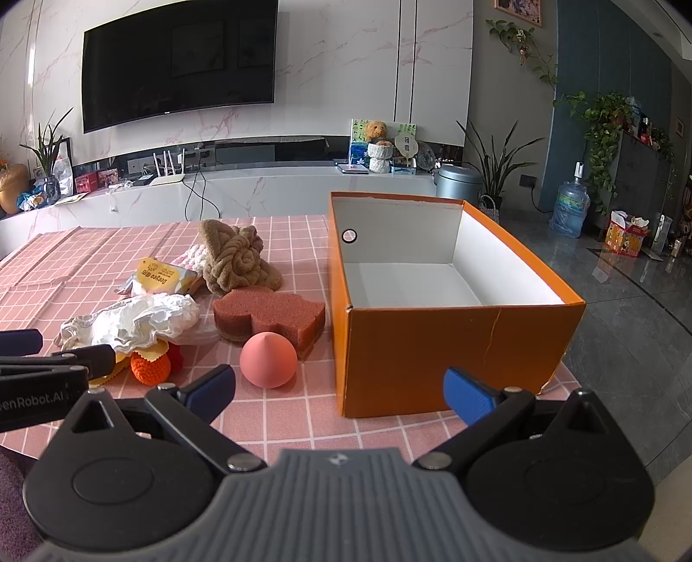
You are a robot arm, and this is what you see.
Given the spot at pixel <357, 121> and the spot at pixel <250, 30>, return the one closer to the camera.
Answer:
The spot at pixel <250, 30>.
Point to a pink sponge.
Answer:
<268, 359>
Locate an orange box with one point.
Answer:
<433, 355>
